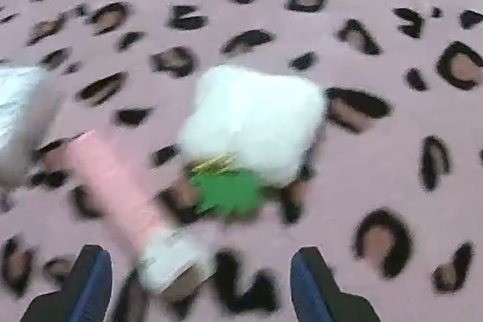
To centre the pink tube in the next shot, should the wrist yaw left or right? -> Left
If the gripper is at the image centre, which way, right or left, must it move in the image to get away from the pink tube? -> Right
